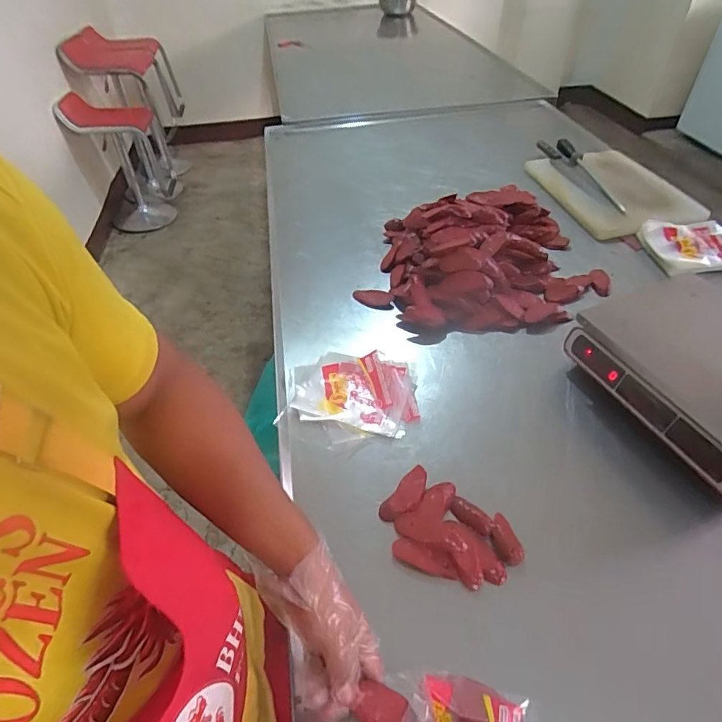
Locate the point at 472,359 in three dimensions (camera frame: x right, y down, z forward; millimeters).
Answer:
(211, -3, 872)

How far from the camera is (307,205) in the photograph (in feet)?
4.686

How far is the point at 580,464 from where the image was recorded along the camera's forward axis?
72.7cm

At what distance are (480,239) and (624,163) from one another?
2.287 feet

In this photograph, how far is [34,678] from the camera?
213mm

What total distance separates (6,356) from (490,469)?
2.130 ft

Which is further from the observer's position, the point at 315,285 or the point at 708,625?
the point at 315,285

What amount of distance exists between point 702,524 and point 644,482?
0.281ft

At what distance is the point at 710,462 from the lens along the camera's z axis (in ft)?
2.045

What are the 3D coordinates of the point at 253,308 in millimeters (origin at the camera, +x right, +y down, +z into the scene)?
(-527, -257, 2316)

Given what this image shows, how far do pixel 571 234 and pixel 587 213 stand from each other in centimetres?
8.4

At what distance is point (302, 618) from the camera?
0.455 m

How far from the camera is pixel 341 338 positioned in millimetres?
937

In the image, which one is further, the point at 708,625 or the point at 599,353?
the point at 599,353

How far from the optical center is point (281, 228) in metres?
1.344

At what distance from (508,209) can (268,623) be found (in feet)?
3.257

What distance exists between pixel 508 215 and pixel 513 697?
0.959m

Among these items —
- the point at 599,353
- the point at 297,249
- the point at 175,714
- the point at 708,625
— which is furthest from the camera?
the point at 297,249

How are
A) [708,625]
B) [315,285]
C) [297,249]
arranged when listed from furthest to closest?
[297,249] → [315,285] → [708,625]

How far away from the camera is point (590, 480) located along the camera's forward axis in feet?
2.333

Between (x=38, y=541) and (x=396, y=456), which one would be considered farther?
(x=396, y=456)

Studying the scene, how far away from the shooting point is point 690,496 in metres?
0.650

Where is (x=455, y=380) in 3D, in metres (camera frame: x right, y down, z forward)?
(0.171, 0.036, 0.834)
